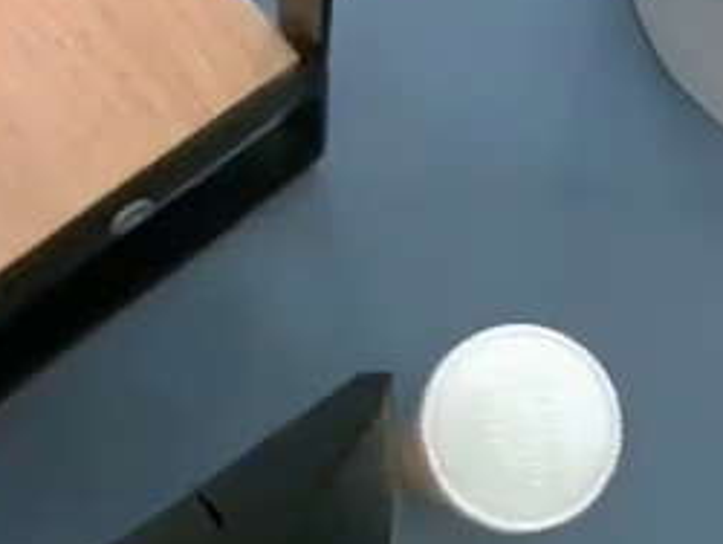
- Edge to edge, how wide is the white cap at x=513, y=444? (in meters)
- ~0.026 m
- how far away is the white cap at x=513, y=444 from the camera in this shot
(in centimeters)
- ~12.0 cm
